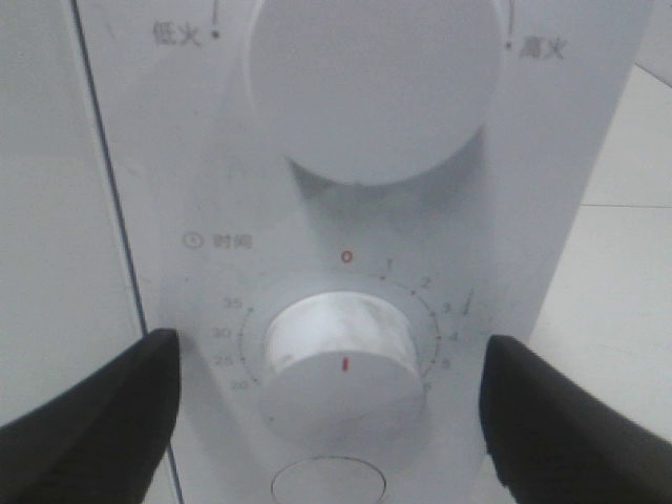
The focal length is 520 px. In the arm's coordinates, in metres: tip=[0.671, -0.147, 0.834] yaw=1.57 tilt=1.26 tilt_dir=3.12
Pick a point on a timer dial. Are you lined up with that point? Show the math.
Timer dial: at (336, 362)
Where the gripper would land if lowered vertically: (336, 369)
Gap right in the picture ≈ -0.001 m
Gap up in the picture ≈ -0.007 m
Picture right, in the arm's axes = (cos(yaw), sin(yaw)) = (cos(1.57), sin(1.57)) = (0.001, 1.000)
Picture up, in the arm's axes = (-sin(yaw), cos(yaw)) = (-1.000, 0.001)
Move = gap right × picture right + gap up × picture up = -0.001 × (0.001, 1.000) + (-0.007) × (-1.000, 0.001) = (0.007, -0.001) m
Target = tip + move = (0.671, -0.147) + (0.007, -0.001) = (0.678, -0.148) m
Length of the move = √(0.007² + (-0.001)²) = 0.007 m
Lined up (within 0.02 m)? 0.007 < 0.02, so yes
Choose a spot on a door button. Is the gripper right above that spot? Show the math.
Door button: at (328, 486)
Where the gripper would land if lowered vertically: (336, 369)
Gap right in the picture ≈ 0.002 m
Gap up in the picture ≈ 0.003 m
Picture right, in the arm's axes = (cos(yaw), sin(yaw)) = (cos(1.57), sin(1.57)) = (0.001, 1.000)
Picture up, in the arm's axes = (-sin(yaw), cos(yaw)) = (-1.000, 0.001)
Move = gap right × picture right + gap up × picture up = 0.002 × (0.001, 1.000) + 0.003 × (-1.000, 0.001) = (-0.003, 0.002) m
Target = tip + move = (0.671, -0.147) + (-0.003, 0.002) = (0.668, -0.145) m
Length of the move = √((-0.003)² + 0.002²) = 0.004 m
Lined up (within 0.02 m)? 0.004 < 0.02, so yes
